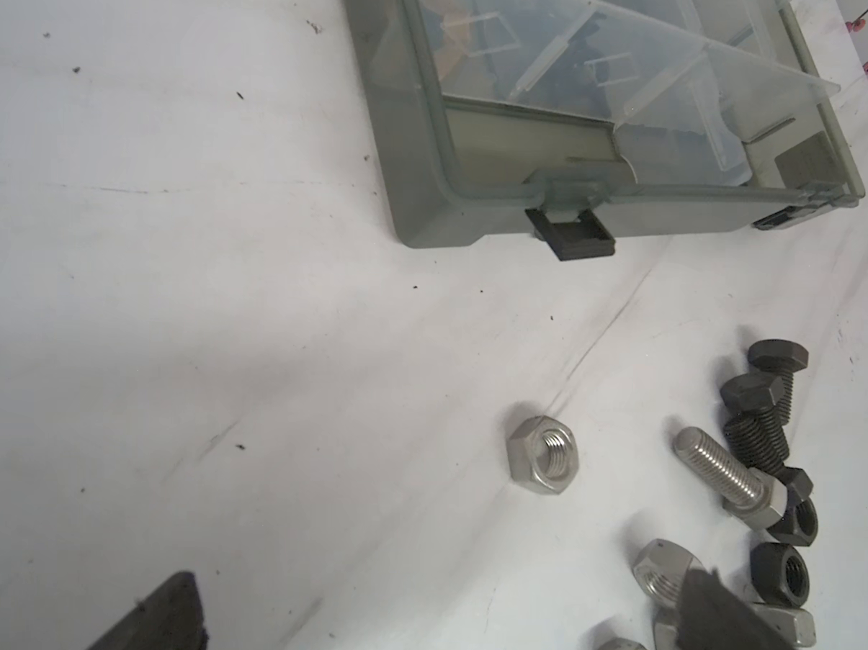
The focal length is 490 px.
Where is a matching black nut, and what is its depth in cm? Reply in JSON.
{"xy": [777, 563], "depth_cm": 22.0}
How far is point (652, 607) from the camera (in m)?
0.195
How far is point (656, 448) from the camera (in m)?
0.220
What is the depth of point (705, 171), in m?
0.219
